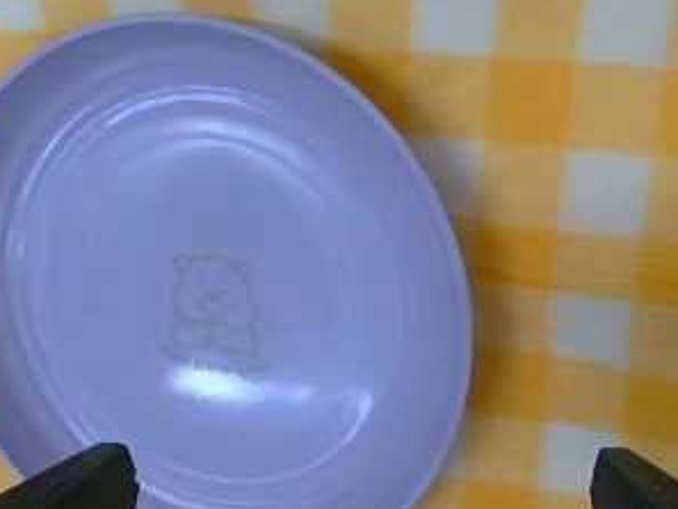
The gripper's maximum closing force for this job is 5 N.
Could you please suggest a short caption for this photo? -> A purple plate with a bear design rests on a yellow and white checked cloth.
In this picture, how far from the camera is pixel (275, 366)? -> 32.3 cm
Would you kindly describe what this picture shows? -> A round, glossy purple plate with a faint bear drawing sits on a yellow and white checked tablecloth, with two dark gripper tips at the bottom corners.
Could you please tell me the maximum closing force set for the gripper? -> 5 N
Where along the depth axis is pixel (304, 138), counting from the camera? -> 30.0 cm
What distance separates the purple plate at (204, 291) from the camera? -> 32.6 cm
What distance is pixel (348, 183) from the camera at? -> 29.8 cm
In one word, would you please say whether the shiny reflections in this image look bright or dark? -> Bright
